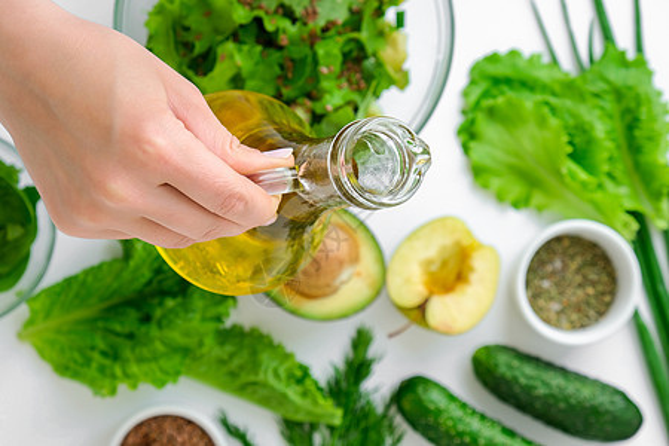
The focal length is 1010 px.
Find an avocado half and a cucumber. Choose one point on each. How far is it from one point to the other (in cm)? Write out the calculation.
Avocado half: pixel (336, 274), depth: about 57.9 cm
Cucumber: pixel (556, 394), depth: about 62.8 cm
Difference across the image: about 15.8 cm
Depth difference = 62.8 - 57.9 = 4.9 cm
Straight-line distance = sqrt(difference across the image^2 + depth difference^2) = sqrt(15.8^2 + 4.9^2) = 16.5 cm
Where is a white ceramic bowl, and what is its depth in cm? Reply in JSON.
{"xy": [622, 275], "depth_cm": 64.0}
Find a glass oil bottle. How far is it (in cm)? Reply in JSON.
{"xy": [304, 186], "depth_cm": 42.6}
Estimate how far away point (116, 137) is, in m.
0.39
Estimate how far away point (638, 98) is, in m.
0.65
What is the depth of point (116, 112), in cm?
39.3
